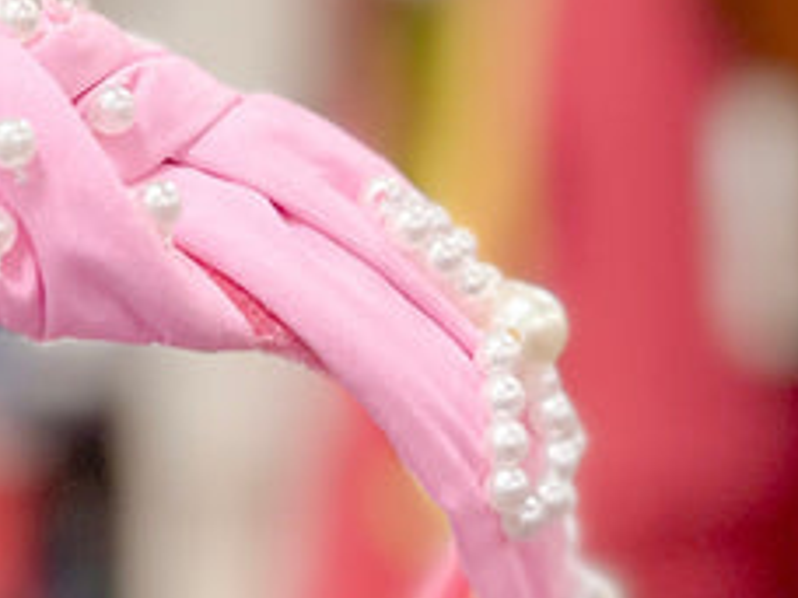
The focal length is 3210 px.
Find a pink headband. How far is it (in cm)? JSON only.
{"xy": [40, 253], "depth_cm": 37.6}
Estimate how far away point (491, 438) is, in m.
0.38
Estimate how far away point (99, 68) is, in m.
0.39
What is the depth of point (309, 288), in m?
0.38
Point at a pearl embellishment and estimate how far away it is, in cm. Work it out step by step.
Position in the image: (498, 358)
Edge pixels: (393, 173), (572, 515)
Span in the image = √((572 - 393)² + (515 - 173)²) = 386 px
Physical span ≈ 4.7 cm
Distance = focal length · physical span / span in the image = 3210 · 4.7 / 386 = 39.1 cm
